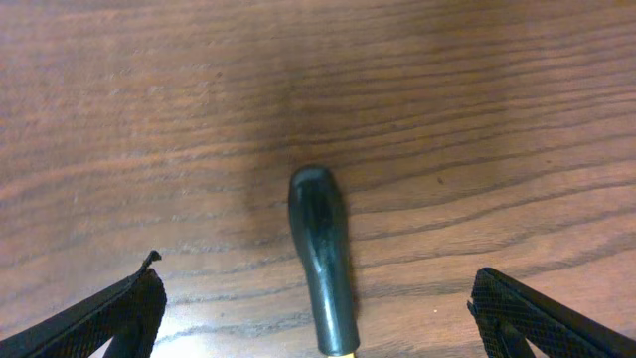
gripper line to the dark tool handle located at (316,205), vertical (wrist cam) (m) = up by 0.008
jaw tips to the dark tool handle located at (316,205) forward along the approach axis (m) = 0.039
